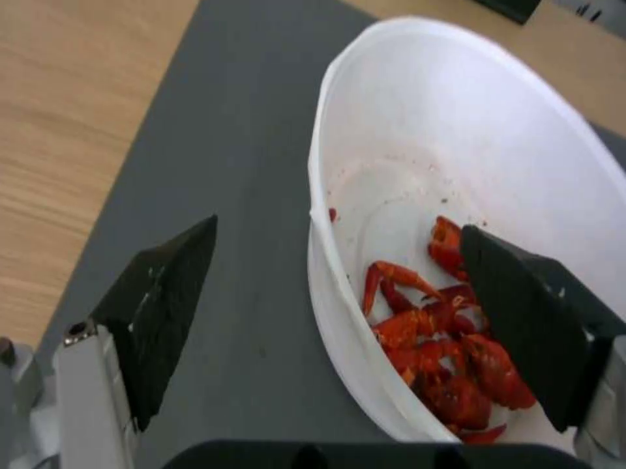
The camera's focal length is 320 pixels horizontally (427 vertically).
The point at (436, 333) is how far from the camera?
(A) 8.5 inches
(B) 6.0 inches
A
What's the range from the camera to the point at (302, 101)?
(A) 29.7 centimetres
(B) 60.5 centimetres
A
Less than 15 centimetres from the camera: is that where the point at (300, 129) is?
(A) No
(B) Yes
A
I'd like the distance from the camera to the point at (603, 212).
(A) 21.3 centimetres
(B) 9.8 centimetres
A
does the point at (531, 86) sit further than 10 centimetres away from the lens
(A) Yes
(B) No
A
